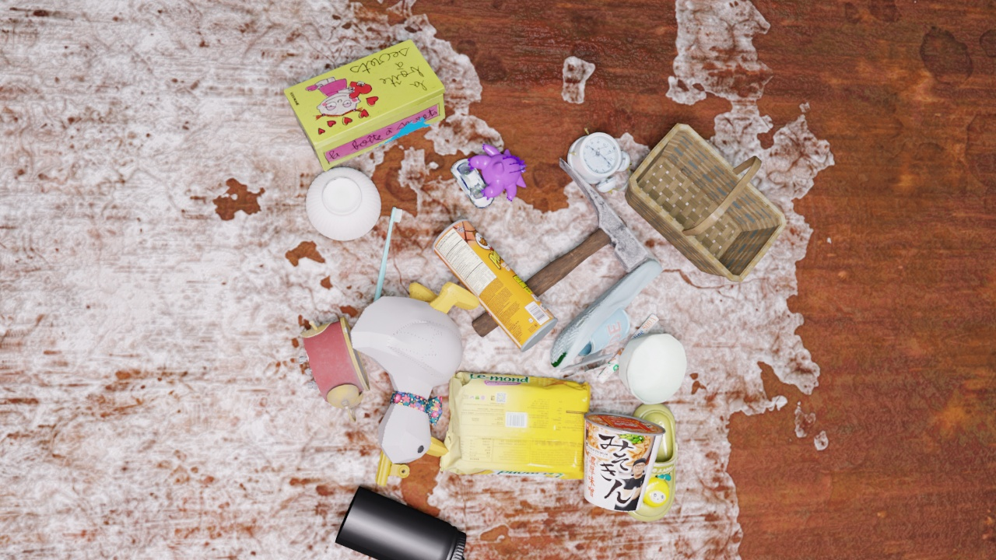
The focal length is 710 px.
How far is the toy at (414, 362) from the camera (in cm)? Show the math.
Edges: (457, 284), (392, 463)
Actual size ≈ 27.8 cm
Apparent size = √((457 - 392)² + (463 - 284)²) = 190 px
Distance = focal length × actual size / apparent size = 710 × 27.8 / 190 = 103.9 cm
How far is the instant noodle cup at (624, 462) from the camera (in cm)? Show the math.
Edges: (624, 415), (624, 511)
Actual size ≈ 14.6 cm
Apparent size = 511 - 415 = 96 px
Distance = focal length × actual size / apparent size = 710 × 14.6 / 96 = 108.0 cm
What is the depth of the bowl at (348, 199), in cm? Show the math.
Edges: (305, 203), (381, 203)
Actual size ≈ 11.8 cm
Apparent size = 381 - 305 = 76 px
Distance = focal length × actual size / apparent size = 710 × 11.8 / 76 = 110.2 cm
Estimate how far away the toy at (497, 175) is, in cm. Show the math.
Edges: (470, 165), (525, 165)
Actual size ≈ 9.0 cm
Apparent size = 525 - 470 = 55 px
Distance = focal length × actual size / apparent size = 710 × 9.0 / 55 = 116.2 cm
